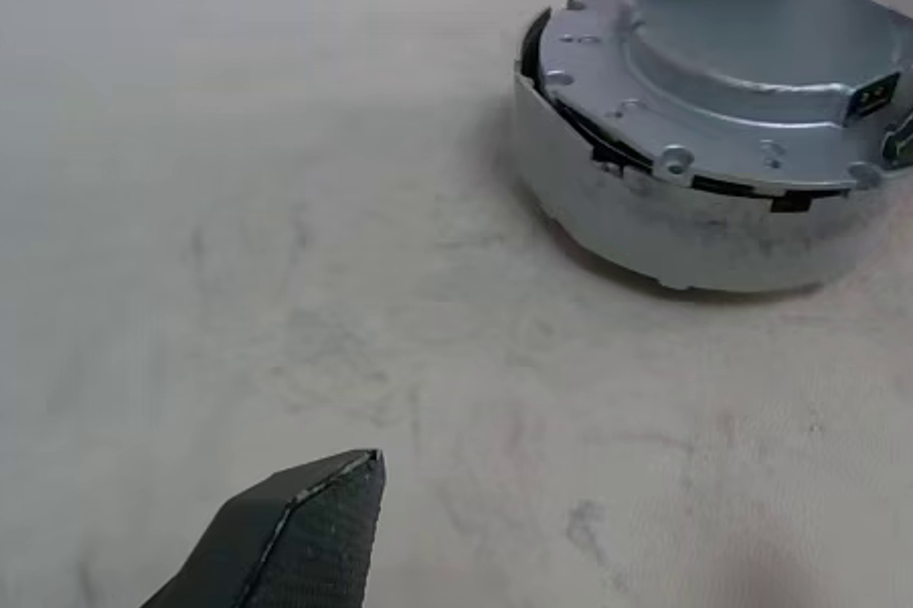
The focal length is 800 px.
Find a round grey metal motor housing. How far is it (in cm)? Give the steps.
Location: (707, 110)
Edge pixels: (524, 44), (888, 191)
Span in the image = √((888 - 524)² + (191 - 44)²) = 393 px
Real span ≈ 8.6 cm
Depth = focal length · real span / span in the image = 800 · 8.6 / 393 = 17.5 cm
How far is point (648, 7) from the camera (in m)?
0.17
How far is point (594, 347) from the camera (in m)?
0.17
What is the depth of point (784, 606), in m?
0.14
